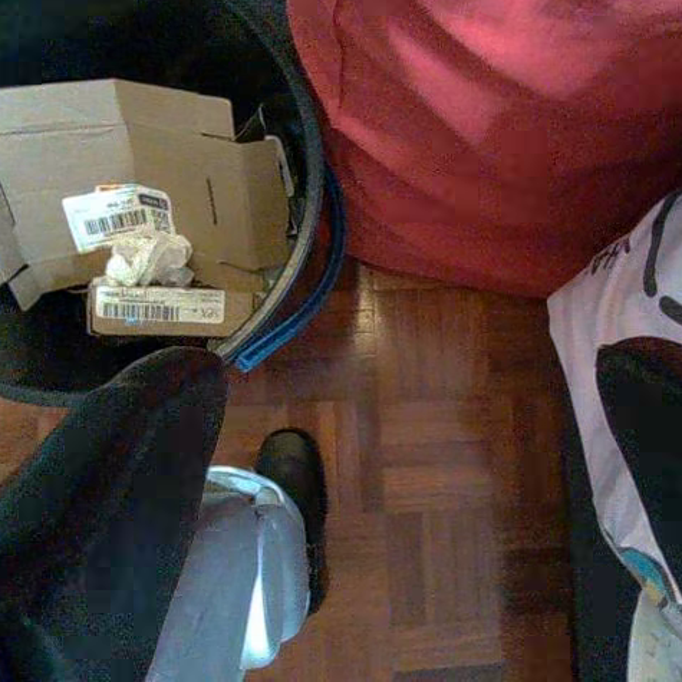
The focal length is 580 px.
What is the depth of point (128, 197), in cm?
49.0
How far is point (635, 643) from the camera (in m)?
0.405
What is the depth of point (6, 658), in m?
0.051
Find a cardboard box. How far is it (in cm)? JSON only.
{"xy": [194, 312], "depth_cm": 46.9}
